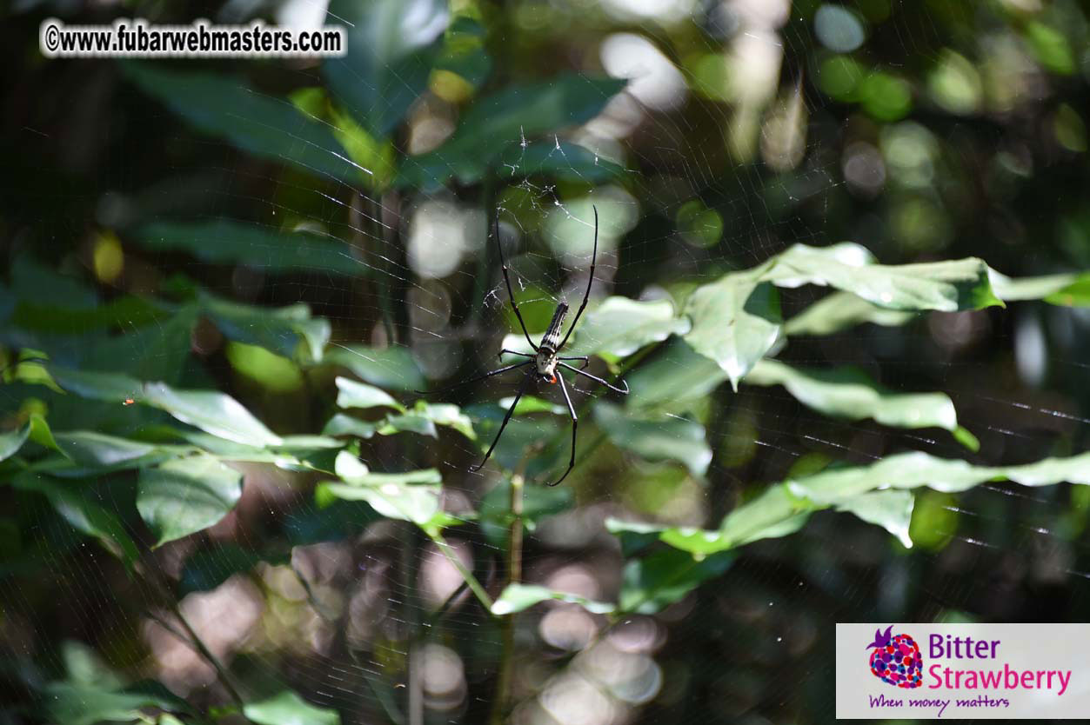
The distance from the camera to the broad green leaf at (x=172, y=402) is 65.7 cm.
